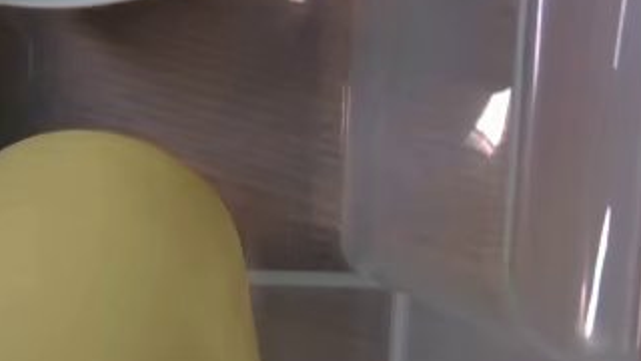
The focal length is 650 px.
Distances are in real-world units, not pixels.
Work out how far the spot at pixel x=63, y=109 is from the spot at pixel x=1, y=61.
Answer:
Around 19 mm, point to point.
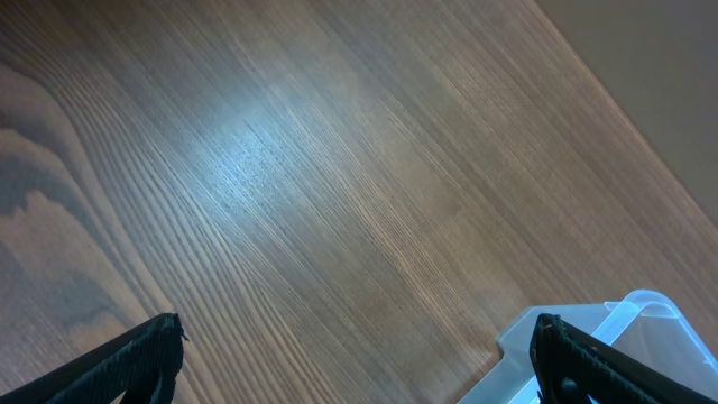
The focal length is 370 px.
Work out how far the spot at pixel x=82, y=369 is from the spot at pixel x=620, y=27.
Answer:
Around 667 mm, point to point.
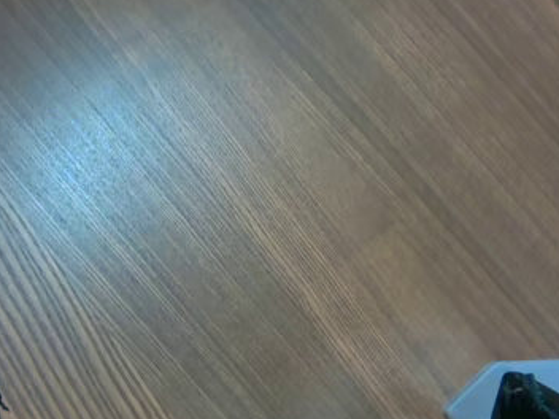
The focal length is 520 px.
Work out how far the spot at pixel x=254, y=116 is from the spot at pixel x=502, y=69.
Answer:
Around 233 mm, point to point.
